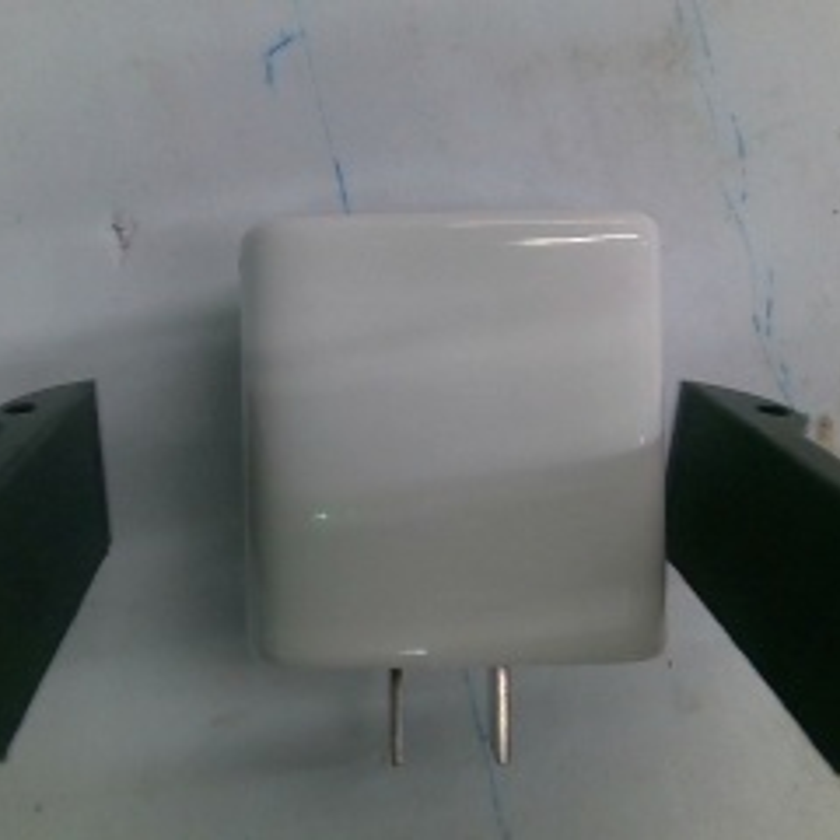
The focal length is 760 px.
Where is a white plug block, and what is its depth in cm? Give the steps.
Position in the image: (456, 446)
Edges: (450, 219), (457, 664)
Span in the image = √((457 - 450)² + (664 - 219)²) = 445 px
Real span ≈ 4.7 cm
Distance = focal length × real span / span in the image = 760 × 4.7 / 445 = 8.0 cm
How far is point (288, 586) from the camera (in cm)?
8.1
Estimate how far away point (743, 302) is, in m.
0.11
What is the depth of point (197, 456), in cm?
10.7
